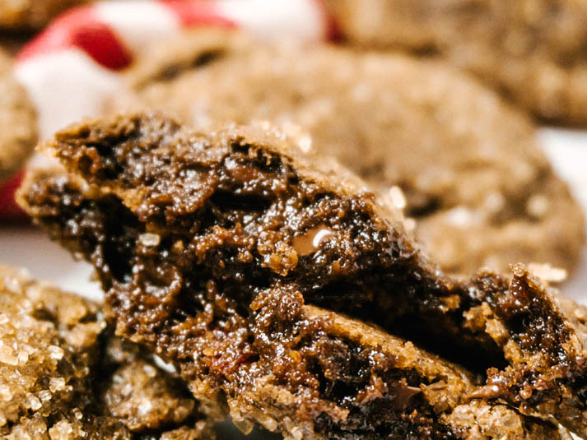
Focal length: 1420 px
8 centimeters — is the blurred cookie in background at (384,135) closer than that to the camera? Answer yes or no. No.
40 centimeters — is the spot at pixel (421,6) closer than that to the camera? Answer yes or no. Yes.
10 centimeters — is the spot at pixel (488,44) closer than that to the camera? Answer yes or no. No.
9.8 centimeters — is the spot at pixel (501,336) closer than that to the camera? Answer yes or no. No.
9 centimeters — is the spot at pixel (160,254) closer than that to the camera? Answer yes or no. No.
